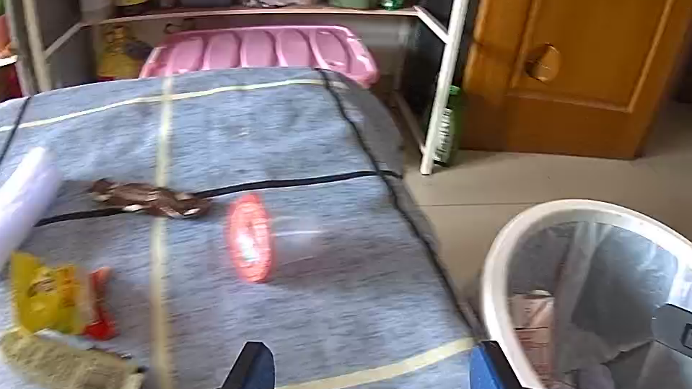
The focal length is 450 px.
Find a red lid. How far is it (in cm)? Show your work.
Position in the image: (255, 239)
Opposite edges: (245, 195), (255, 282)
Size in the image = sqrt((255 - 245)^2 + (282 - 195)^2) = 88 px
Real size ≈ 4.7 cm
Depth = focal length * real size / size in the image = 450 * 4.7 / 88 = 24.0 cm
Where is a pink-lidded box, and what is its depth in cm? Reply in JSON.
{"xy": [265, 55], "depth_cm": 95.9}
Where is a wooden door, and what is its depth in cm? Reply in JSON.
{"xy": [590, 5], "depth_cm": 106.2}
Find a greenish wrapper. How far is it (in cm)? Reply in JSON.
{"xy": [81, 377], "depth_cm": 15.9}
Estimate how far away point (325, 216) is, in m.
0.283
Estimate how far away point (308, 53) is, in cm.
99.3
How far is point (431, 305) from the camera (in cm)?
24.0
